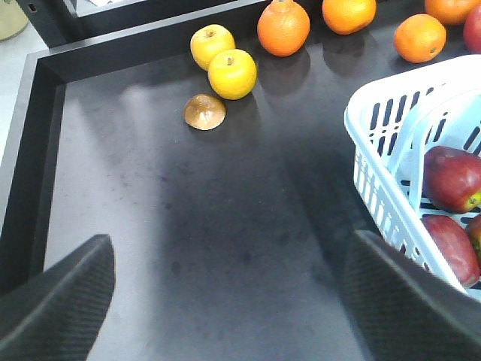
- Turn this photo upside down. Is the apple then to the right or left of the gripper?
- Left
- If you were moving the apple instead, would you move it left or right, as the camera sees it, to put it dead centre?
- Left
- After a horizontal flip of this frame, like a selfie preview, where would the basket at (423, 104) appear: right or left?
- Left
